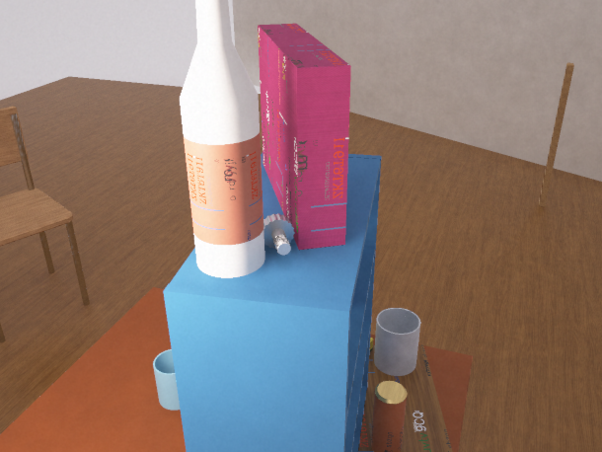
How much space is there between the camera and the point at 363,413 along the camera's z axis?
1103mm

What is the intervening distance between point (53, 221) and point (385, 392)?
1.898m

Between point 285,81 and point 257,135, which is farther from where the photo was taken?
point 285,81

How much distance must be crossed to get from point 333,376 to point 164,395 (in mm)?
596

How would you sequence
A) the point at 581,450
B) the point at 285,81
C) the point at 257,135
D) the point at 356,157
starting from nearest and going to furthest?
the point at 257,135 → the point at 285,81 → the point at 356,157 → the point at 581,450

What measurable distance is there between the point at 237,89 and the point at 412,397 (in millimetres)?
803

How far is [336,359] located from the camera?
1.964ft

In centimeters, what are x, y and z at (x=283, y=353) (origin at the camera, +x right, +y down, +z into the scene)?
(-1.8, 13.3, 60.9)

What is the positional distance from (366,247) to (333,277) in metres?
0.381

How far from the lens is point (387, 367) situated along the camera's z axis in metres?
1.188

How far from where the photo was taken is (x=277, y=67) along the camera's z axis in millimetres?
683

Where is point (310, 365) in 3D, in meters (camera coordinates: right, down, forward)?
(0.010, 0.146, 0.609)

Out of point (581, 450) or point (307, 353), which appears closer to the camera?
point (307, 353)

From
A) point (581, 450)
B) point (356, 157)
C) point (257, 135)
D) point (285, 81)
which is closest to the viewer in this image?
point (257, 135)

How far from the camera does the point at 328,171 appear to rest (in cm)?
63.4

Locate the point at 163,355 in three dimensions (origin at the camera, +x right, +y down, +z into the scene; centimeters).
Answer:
(-26.7, 25.2, 113.1)

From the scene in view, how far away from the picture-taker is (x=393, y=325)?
4.056ft

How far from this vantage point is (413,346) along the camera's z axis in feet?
3.828

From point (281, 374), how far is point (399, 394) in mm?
402

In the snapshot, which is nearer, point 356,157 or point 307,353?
point 307,353

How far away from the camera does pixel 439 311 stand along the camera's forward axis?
8.610 feet

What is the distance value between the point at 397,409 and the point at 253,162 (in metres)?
0.560

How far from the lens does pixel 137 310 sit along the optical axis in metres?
1.401
